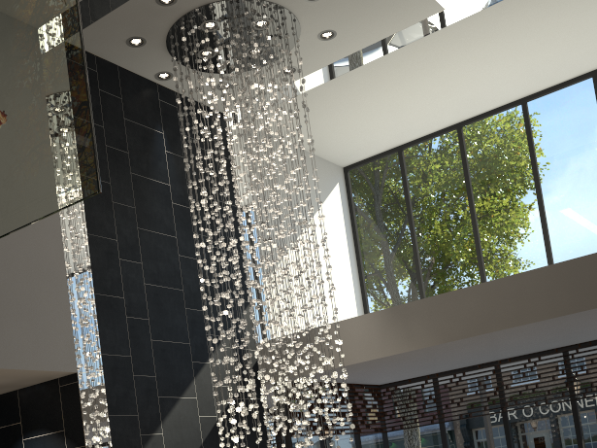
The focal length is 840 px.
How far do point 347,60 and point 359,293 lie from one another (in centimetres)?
348

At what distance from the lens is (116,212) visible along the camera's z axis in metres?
8.19

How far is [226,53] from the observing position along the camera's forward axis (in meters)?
8.96

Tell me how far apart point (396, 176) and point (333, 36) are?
3.24 meters

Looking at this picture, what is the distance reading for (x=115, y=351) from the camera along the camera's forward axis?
759cm

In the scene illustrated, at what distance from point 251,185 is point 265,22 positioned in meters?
1.51

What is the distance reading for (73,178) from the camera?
6.22 feet

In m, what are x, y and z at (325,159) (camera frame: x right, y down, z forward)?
(0.37, -0.84, 11.94)

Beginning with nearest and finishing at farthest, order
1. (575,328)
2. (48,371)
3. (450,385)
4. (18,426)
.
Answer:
(48,371) → (18,426) → (575,328) → (450,385)

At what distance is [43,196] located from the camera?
1.95 m

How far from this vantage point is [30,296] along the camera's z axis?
23.0 ft

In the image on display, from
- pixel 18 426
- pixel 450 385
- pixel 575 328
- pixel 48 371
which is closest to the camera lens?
pixel 48 371

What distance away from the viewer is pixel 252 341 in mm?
9357

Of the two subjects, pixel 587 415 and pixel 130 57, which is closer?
pixel 130 57

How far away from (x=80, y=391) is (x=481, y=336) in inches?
155

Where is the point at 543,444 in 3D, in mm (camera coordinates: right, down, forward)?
(2995, 2645, 9913)

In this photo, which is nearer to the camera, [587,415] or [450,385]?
[587,415]

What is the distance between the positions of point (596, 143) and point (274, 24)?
423 centimetres

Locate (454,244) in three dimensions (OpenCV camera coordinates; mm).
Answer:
(2033, 276, 11117)

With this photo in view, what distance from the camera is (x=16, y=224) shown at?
199 centimetres

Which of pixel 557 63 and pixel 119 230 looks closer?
pixel 119 230

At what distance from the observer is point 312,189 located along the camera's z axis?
37.4 feet

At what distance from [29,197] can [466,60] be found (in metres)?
8.41
